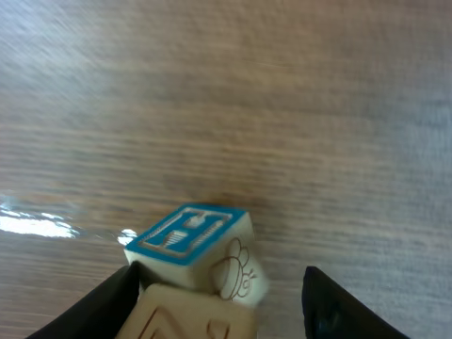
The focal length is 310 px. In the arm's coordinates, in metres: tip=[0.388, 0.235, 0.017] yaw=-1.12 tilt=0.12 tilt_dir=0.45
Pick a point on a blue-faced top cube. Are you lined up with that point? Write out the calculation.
Blue-faced top cube: pixel (180, 238)
Going straight down, the gripper lands at: (219, 281)
Gap right in the image ≈ -0.012 m
Gap up in the image ≈ 0.014 m
Image right, in the arm's axes = (cos(yaw), sin(yaw)) = (cos(-1.12), sin(-1.12)) = (0.436, -0.900)
Image up, in the arm's axes = (-sin(yaw), cos(yaw)) = (0.900, 0.436)
Move = gap right × image right + gap up × image up = -0.012 × (0.436, -0.900) + 0.014 × (0.900, 0.436) = (0.007, 0.017) m
Goal = tip + move = (0.388, 0.235) + (0.007, 0.017) = (0.395, 0.252) m
Distance to move = √(0.007² + 0.017²) = 0.018 m
Lined up (within 0.02 m)? 0.018 < 0.02, so yes
